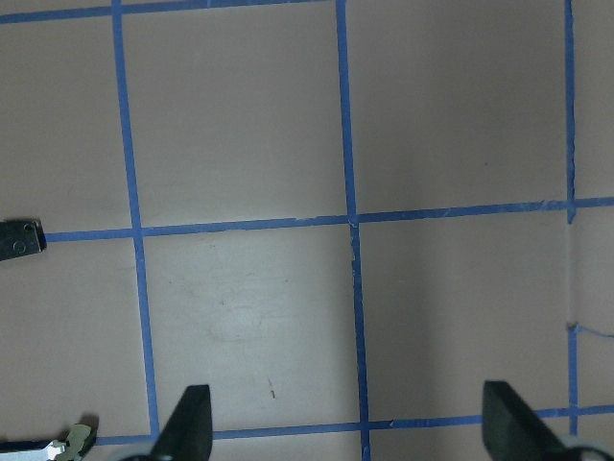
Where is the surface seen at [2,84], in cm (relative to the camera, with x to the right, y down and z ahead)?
(-33.4, -16.0, 48.1)

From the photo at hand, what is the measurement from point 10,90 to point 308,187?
13.43 inches

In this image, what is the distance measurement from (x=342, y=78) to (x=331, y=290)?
0.23 meters

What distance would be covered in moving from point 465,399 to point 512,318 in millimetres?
107

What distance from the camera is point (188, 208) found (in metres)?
0.49

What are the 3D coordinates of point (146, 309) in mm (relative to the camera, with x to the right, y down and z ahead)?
(-184, 87, 502)

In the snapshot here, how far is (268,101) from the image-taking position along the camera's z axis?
0.48 meters

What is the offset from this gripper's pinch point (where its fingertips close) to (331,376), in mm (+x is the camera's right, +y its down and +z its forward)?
(13, 108, 349)

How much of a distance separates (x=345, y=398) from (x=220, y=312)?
6.86 inches

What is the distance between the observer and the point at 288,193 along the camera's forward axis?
1.613 feet

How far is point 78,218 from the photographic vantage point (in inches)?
19.44

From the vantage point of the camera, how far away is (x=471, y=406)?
0.51 meters

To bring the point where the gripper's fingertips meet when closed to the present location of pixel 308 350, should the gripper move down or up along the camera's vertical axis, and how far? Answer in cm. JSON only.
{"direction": "down", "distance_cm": 7.7}

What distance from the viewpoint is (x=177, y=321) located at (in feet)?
1.65

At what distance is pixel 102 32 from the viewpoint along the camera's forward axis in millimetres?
477

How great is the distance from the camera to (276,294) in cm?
50.1

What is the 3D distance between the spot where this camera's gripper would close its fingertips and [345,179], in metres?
0.35

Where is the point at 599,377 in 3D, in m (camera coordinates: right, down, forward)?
(0.333, 0.167, 0.509)

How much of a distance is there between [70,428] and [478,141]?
566mm

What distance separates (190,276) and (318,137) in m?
0.21

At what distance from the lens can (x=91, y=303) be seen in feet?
1.65

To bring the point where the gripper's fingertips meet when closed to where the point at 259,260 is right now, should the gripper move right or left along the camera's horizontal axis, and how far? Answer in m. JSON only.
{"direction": "left", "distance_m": 0.068}
